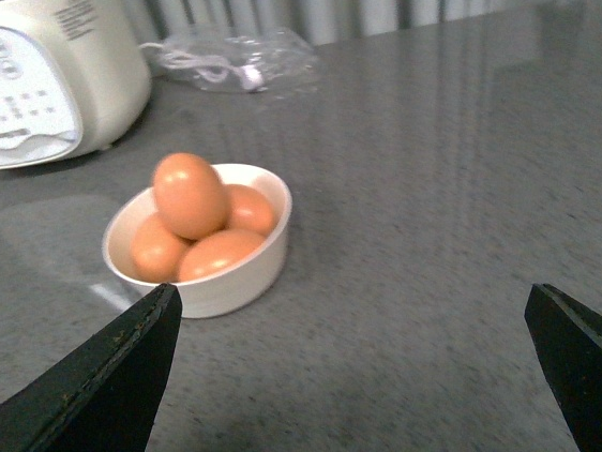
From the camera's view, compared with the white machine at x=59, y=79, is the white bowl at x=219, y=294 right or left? Right
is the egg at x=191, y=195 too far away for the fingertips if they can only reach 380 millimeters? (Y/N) N
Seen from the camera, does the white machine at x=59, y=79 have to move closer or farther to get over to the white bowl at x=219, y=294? Closer
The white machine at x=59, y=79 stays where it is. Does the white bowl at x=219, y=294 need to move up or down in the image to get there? Up
